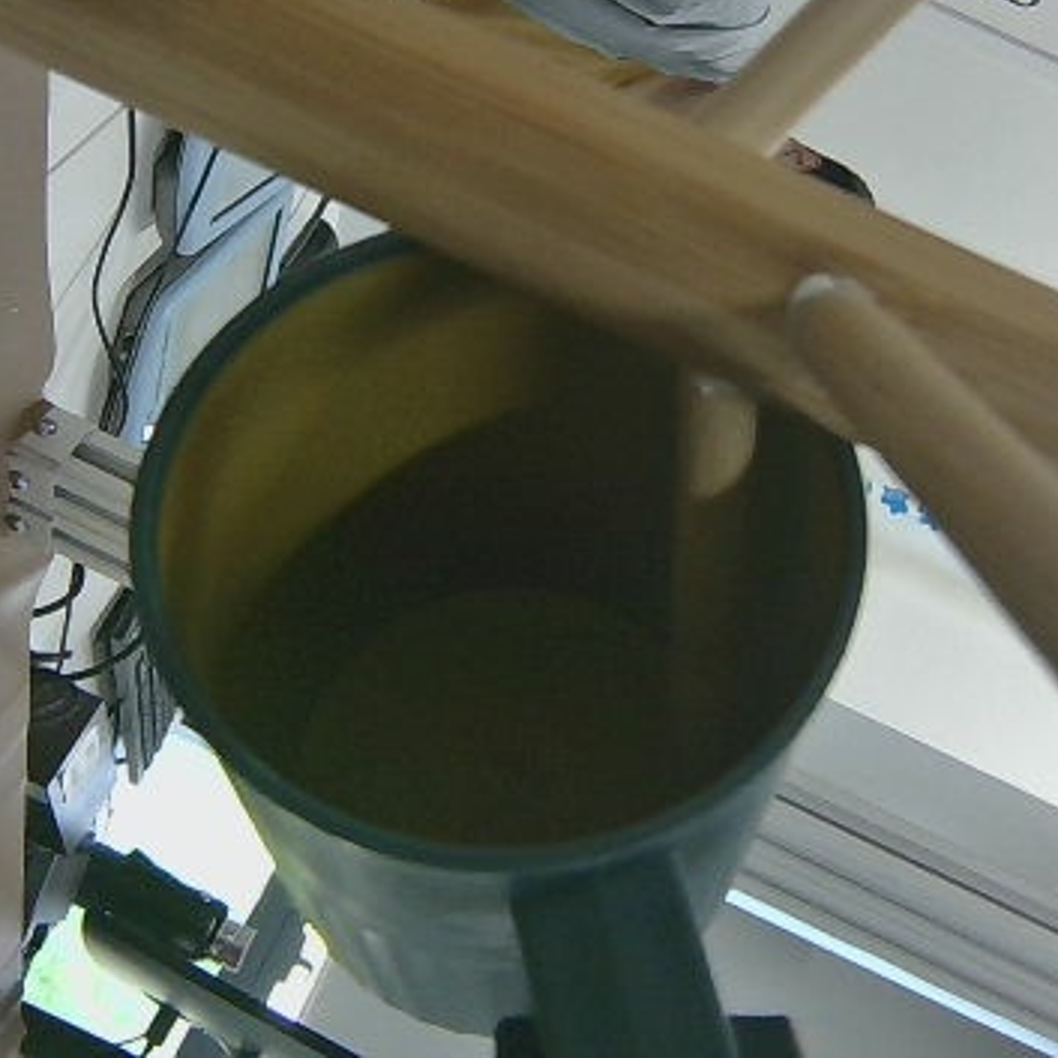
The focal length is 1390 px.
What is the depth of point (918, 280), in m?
0.16
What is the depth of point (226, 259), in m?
1.03
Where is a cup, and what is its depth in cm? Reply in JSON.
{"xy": [502, 720], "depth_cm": 21.2}
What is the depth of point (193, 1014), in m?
1.18
